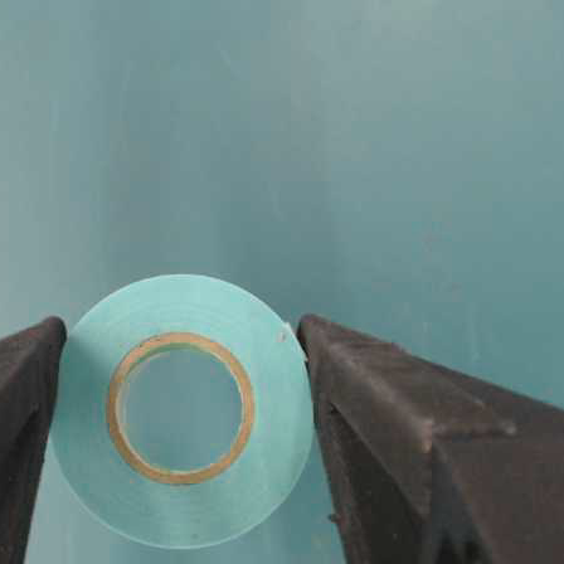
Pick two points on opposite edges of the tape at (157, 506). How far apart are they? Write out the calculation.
Real size ≈ 5.2 cm
Opposite edges: (165, 547), (204, 278)
Apparent size = √((204 − 165)² + (547 − 278)²) = 272 px
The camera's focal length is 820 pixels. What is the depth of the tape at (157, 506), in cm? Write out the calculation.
Depth = focal length × real size / apparent size = 820 × 5.2 / 272 = 15.7 cm
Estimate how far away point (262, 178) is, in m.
0.231
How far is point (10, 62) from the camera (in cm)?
24.4
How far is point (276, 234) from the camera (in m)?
0.228
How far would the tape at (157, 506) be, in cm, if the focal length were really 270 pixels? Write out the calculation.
Depth = focal length × real size / apparent size = 270 × 5.2 / 272 = 5.2 cm
